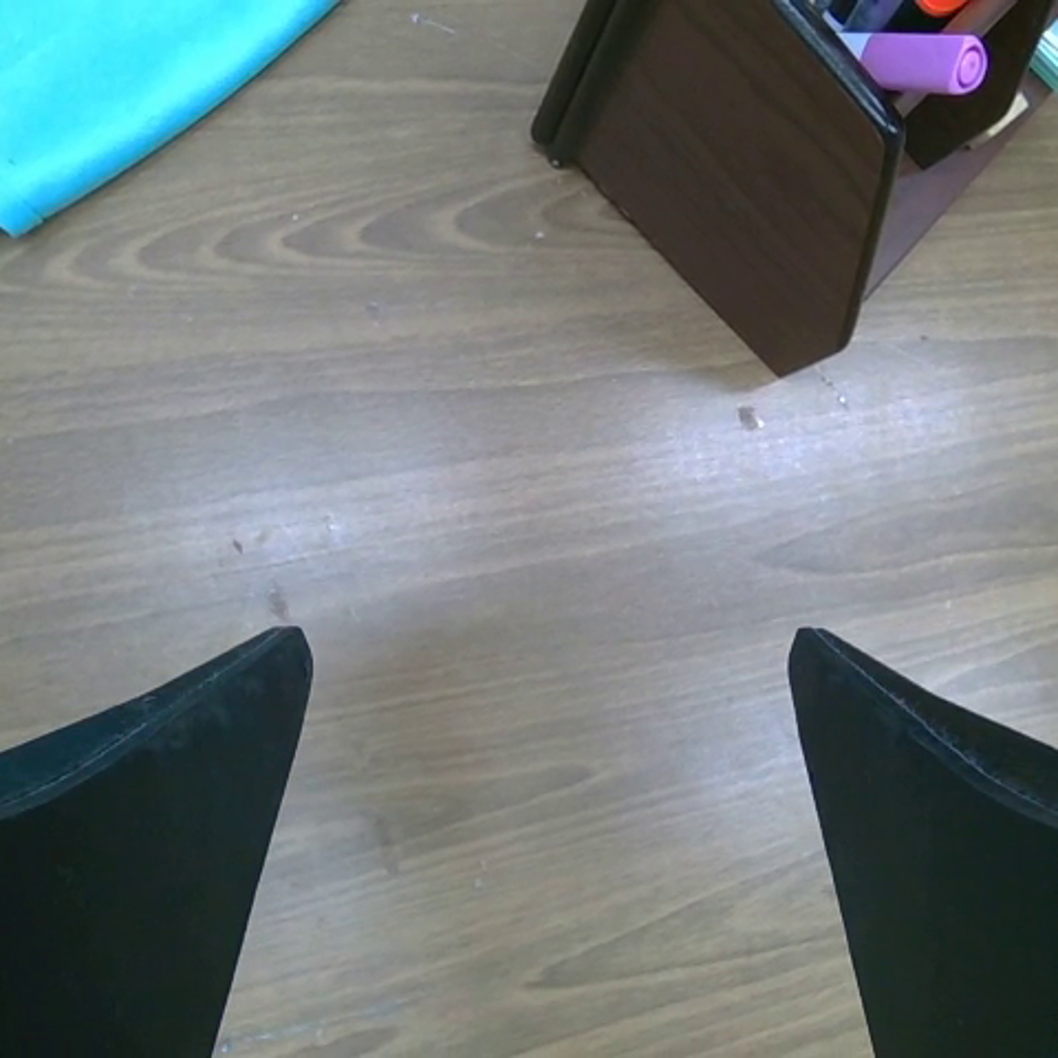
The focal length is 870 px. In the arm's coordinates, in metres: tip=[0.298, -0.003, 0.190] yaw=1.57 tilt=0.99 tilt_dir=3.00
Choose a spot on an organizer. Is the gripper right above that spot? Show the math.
Organizer: pixel (781, 177)
Where the gripper would land: (470, 636)
Error right in the image ≈ 0.083 m
Error up in the image ≈ 0.134 m
Image right, in the arm's axes = (cos(yaw), sin(yaw)) = (cos(1.57), sin(1.57)) = (0.001, 1.000)
Image up, in the arm's axes = (-sin(yaw), cos(yaw)) = (-1.000, 0.001)
Move = error right × image right + error up × image up = 0.083 × (0.001, 1.000) + 0.134 × (-1.000, 0.001) = (-0.134, 0.083) m
New position = tip + move = (0.298, -0.003) + (-0.134, 0.083) = (0.164, 0.080) m
Distance to move = √((-0.134)² + 0.083²) = 0.158 m
Lined up (within 0.02 m)? 0.158 ≥ 0.02, so no
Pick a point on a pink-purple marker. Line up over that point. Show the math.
Pink-purple marker: pixel (946, 65)
Where the gripper would land: (470, 636)
Error right in the image ≈ 0.098 m
Error up in the image ≈ 0.133 m
Image right, in the arm's axes = (cos(yaw), sin(yaw)) = (cos(1.57), sin(1.57)) = (0.001, 1.000)
Image up, in the arm's axes = (-sin(yaw), cos(yaw)) = (-1.000, 0.001)
Move = error right × image right + error up × image up = 0.098 × (0.001, 1.000) + 0.133 × (-1.000, 0.001) = (-0.133, 0.098) m
New position = tip + move = (0.298, -0.003) + (-0.133, 0.098) = (0.165, 0.095) m
Distance to move = √((-0.133)² + 0.098²) = 0.165 m
Already lined up (within 0.02 m)? 0.165 ≥ 0.02, so no
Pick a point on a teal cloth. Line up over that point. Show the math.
Teal cloth: pixel (12, 104)
Where the gripper would land: (470, 636)
Error right in the image ≈ -0.154 m
Error up in the image ≈ 0.177 m
Image right, in the arm's axes = (cos(yaw), sin(yaw)) = (cos(1.57), sin(1.57)) = (0.001, 1.000)
Image up, in the arm's axes = (-sin(yaw), cos(yaw)) = (-1.000, 0.001)
Move = error right × image right + error up × image up = -0.154 × (0.001, 1.000) + 0.177 × (-1.000, 0.001) = (-0.177, -0.154) m
New position = tip + move = (0.298, -0.003) + (-0.177, -0.154) = (0.121, -0.157) m
Distance to move = √((-0.177)² + (-0.154)²) = 0.235 m
Already lined up (within 0.02 m)? 0.235 ≥ 0.02, so no
